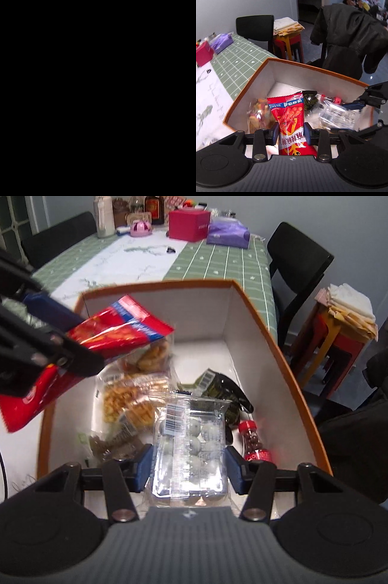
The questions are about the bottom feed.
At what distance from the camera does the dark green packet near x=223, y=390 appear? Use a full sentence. In camera coordinates, the dark green packet near x=223, y=390 has a depth of 28.2 centimeters.
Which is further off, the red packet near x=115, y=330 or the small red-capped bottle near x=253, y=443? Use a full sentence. Of the red packet near x=115, y=330 and the small red-capped bottle near x=253, y=443, the one farther from the camera is the small red-capped bottle.
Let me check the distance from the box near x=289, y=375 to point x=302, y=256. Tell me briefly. Straight-line distance, the box near x=289, y=375 to point x=302, y=256: 59.6 centimeters.
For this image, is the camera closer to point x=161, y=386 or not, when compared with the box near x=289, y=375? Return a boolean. False
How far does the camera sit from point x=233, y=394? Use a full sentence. From the viewpoint of this photo, point x=233, y=394 is 27.7 centimeters away.
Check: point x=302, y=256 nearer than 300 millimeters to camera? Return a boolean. False
